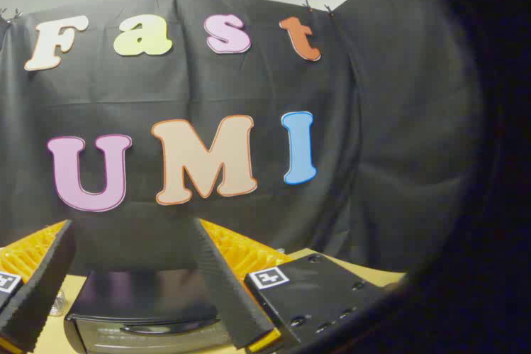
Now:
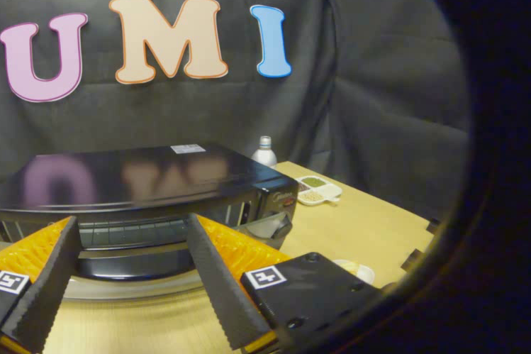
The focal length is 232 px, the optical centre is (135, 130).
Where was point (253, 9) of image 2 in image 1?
[284, 118]
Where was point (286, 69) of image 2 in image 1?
[311, 173]
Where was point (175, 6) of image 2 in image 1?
[212, 127]
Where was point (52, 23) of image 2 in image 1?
[98, 142]
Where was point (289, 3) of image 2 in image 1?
[318, 98]
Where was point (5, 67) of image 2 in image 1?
[53, 175]
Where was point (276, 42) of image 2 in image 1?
[303, 149]
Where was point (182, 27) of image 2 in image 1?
[217, 150]
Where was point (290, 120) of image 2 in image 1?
[311, 216]
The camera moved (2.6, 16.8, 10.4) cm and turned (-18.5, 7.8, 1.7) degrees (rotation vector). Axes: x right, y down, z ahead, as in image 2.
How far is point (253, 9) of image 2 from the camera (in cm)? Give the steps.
Same point in image 1: (284, 118)
Lens distortion: too large to triangulate
Estimated depth: about 60.7 cm
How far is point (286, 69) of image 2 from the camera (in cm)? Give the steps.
Same point in image 1: (311, 173)
Lens distortion: too large to triangulate
Estimated depth: about 66.2 cm
